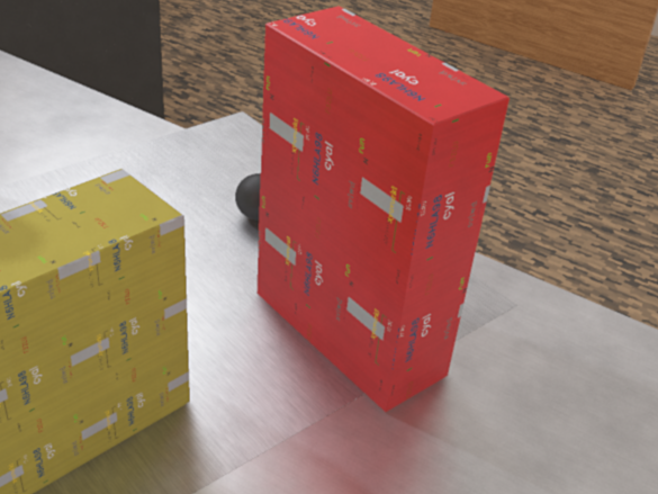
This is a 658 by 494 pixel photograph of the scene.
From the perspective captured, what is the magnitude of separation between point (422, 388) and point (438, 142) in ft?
0.675

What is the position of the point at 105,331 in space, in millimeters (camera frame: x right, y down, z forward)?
(-125, 47, 485)

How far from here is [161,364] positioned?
0.535m

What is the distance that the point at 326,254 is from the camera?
22.52 inches

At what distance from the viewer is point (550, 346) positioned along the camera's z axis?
64.7 centimetres

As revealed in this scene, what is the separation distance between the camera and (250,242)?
2.365 feet

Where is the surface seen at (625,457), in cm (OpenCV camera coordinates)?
(19.4, 13.7, 56.6)

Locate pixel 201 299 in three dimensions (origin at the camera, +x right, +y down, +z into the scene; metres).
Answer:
(-0.096, 0.040, 0.659)

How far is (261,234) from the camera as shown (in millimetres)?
632

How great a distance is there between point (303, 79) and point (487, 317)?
0.824 feet

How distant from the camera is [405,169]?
0.480 meters

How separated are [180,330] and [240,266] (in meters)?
0.168

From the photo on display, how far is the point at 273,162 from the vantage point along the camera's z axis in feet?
1.919

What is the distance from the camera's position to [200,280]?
67.7cm

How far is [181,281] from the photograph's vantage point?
510 millimetres
